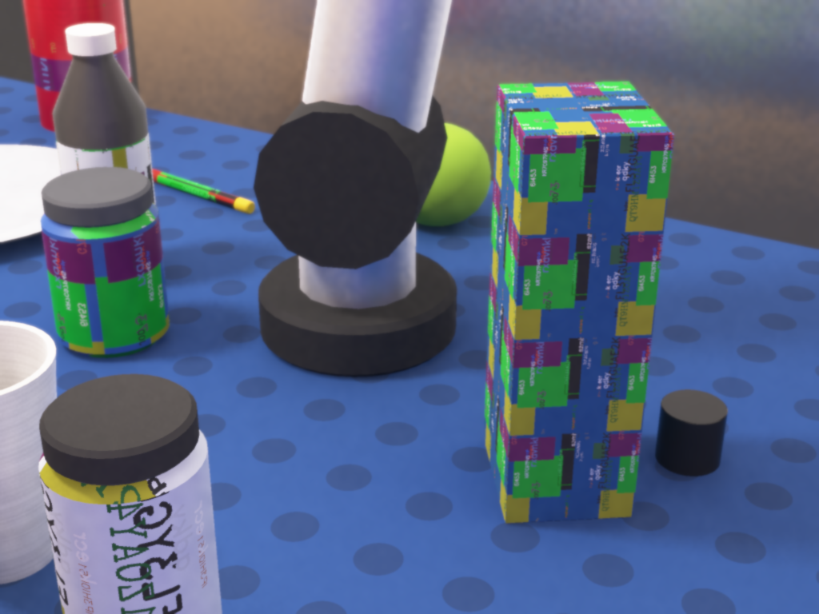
(1) What's the z-distance of the jar at pixel (105, 261) from the camera? No need to be exact.
Solution: Estimated at 0.71 meters.
(2) What is the distance between the camera and the pen at pixel (203, 192)? No need to be exact.
Solution: It's about 0.97 meters away.
(3) Please identify which of the spot at pixel (114, 354) and the box at pixel (572, 295) is nearest the camera.
Solution: Looks like the box at pixel (572, 295).
(4) For this image, determine the depth of the spot at pixel (95, 562). No need to be exact.
Solution: It's roughly 0.44 meters from the lens.
(5) At what distance from the camera does the spot at pixel (418, 228) appear? No need to be exact.
Solution: About 0.92 meters.
